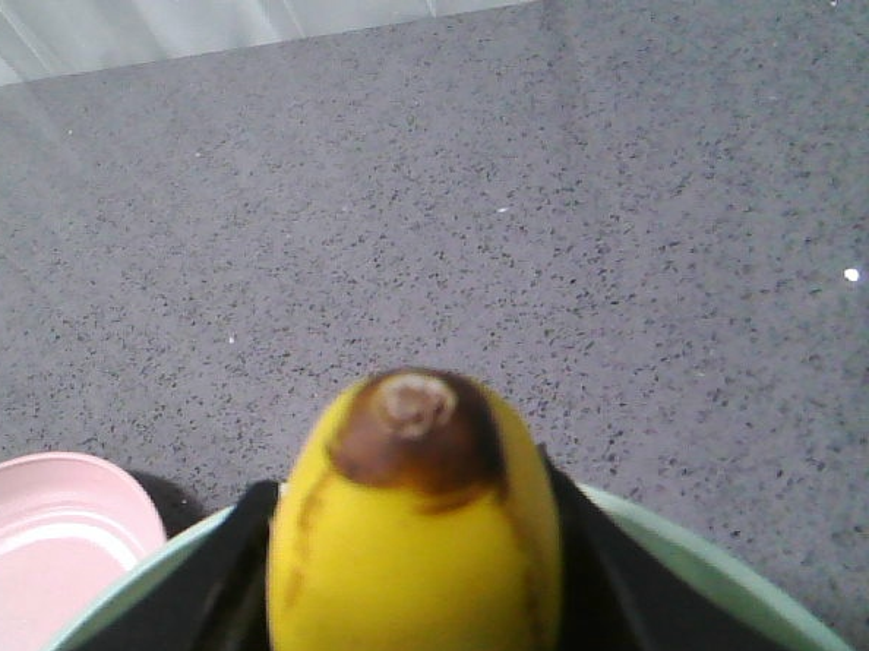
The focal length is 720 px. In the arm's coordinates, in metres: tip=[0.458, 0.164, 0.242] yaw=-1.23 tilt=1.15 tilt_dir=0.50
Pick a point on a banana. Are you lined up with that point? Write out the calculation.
Banana: at (416, 547)
Spot straight below the gripper: (415, 532)
Offset right in the image ≈ 0.014 m
Offset up in the image ≈ -0.024 m
Image right, in the arm's axes = (cos(yaw), sin(yaw)) = (cos(-1.23), sin(-1.23)) = (0.334, -0.942)
Image up, in the arm's axes = (-sin(yaw), cos(yaw)) = (0.942, 0.334)
Move = offset right * image right + offset up * image up = 0.014 * (0.334, -0.942) + (-0.024) * (0.942, 0.334) = (-0.018, -0.021) m
New position = tip + move = (0.458, 0.164) + (-0.018, -0.021) = (0.440, 0.143) m
Distance to move = sqrt((-0.018)^2 + (-0.021)^2) = 0.028 m
Lined up (within 0.02 m)? 0.028 >= 0.02, so no
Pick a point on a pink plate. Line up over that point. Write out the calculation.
Pink plate: at (41, 530)
Spot straight below the gripper: (415, 532)
Offset right in the image ≈ -0.208 m
Offset up in the image ≈ 0.099 m
Image right, in the arm's axes = (cos(yaw), sin(yaw)) = (cos(-1.23), sin(-1.23)) = (0.334, -0.942)
Image up, in the arm's axes = (-sin(yaw), cos(yaw)) = (0.942, 0.334)
Move = offset right * image right + offset up * image up = -0.208 * (0.334, -0.942) + 0.099 * (0.942, 0.334) = (0.024, 0.229) m
New position = tip + move = (0.458, 0.164) + (0.024, 0.229) = (0.482, 0.393) m
Distance to move = sqrt(0.024^2 + 0.229^2) = 0.230 m
Lined up to begin with (within 0.02 m)? 0.230 >= 0.02, so no
